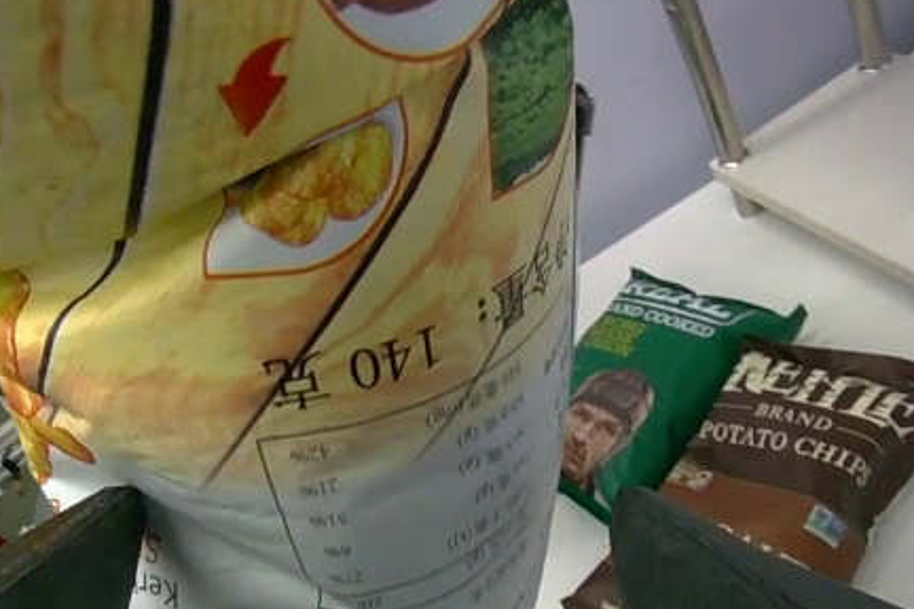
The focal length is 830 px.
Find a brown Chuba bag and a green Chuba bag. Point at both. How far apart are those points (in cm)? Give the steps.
Brown Chuba bag: pixel (813, 438), depth ≈ 54.9 cm
Green Chuba bag: pixel (654, 364), depth ≈ 67.5 cm
Gap in the image plane ≈ 8.4 cm
Depth gap = 67.5 − 54.9 = 12.6 cm
Straight-line distance = √(gap in the image plane² + depth gap²) = √(8.4² + 12.6²) = 15.1 cm
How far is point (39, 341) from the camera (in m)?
0.117
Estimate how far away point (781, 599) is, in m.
0.087
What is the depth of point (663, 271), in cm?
85.3
